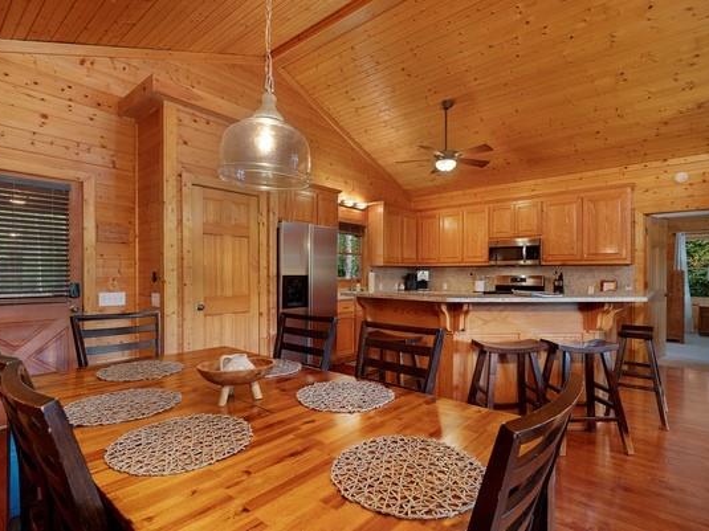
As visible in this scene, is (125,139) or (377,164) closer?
(125,139)

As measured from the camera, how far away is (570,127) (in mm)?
4476

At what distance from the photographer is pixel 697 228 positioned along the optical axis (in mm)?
6719

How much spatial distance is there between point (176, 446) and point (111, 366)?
1.23 m

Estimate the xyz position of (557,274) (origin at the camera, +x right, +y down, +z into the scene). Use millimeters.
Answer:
(2984, 137, 5449)

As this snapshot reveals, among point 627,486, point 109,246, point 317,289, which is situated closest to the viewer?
point 627,486

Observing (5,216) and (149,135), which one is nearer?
(5,216)

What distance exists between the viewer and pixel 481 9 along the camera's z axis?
344 centimetres

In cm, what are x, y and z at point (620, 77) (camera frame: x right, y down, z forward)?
(267, -188, 370)

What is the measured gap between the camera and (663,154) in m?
4.52

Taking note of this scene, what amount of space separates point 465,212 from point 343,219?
200 centimetres

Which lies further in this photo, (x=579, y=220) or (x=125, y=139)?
(x=579, y=220)

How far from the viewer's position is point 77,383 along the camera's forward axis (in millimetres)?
1679

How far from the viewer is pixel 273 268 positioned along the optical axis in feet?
14.1

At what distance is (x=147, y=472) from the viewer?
3.00 feet

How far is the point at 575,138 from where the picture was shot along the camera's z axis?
461cm

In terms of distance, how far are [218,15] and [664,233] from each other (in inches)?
250

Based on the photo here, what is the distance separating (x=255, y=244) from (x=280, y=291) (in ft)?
2.04

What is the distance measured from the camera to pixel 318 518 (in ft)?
2.48

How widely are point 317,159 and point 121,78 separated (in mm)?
2469

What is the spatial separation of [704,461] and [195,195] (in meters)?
4.45

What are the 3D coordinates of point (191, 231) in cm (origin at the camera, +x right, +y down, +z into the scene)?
(-154, -33, 358)

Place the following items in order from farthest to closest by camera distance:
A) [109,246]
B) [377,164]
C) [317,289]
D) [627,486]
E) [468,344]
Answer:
[377,164] > [317,289] > [109,246] > [468,344] > [627,486]
